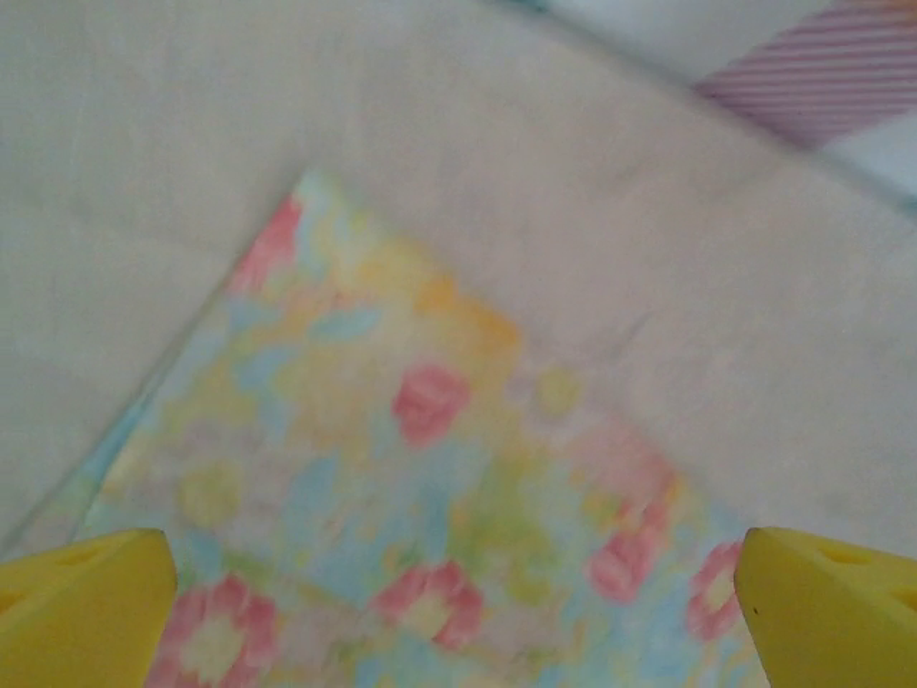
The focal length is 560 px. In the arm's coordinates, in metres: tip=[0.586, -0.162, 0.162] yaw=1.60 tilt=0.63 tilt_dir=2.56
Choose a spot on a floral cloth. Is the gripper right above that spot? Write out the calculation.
Floral cloth: pixel (390, 505)
Going straight down, the gripper lands at: (319, 454)
Error right in the picture ≈ 0.027 m
Error up in the picture ≈ -0.022 m
Picture right, in the arm's axes = (cos(yaw), sin(yaw)) = (cos(1.60), sin(1.60)) = (-0.029, 1.000)
Picture up, in the arm's axes = (-sin(yaw), cos(yaw)) = (-1.000, -0.029)
Move = error right · picture right + error up · picture up = 0.027 · (-0.029, 1.000) + (-0.022) · (-1.000, -0.029) = (0.021, 0.028) m
Goal = tip + move = (0.586, -0.162) + (0.021, 0.028) = (0.607, -0.134) m
Distance to move = √(0.021² + 0.028²) = 0.035 m
Lined up (within 0.02 m)? 0.035 ≥ 0.02, so no
